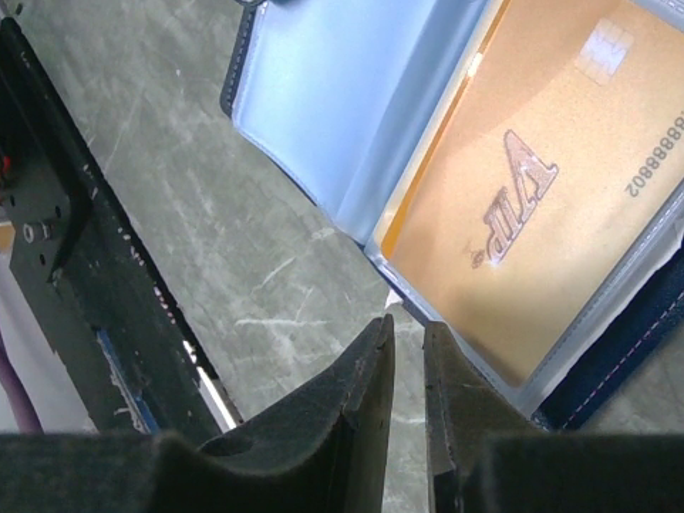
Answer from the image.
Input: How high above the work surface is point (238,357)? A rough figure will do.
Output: It's 0.00 m up.
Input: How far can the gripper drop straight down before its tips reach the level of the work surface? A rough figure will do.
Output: The drop is 0.03 m.
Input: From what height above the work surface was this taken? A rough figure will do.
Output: It's 0.13 m up.
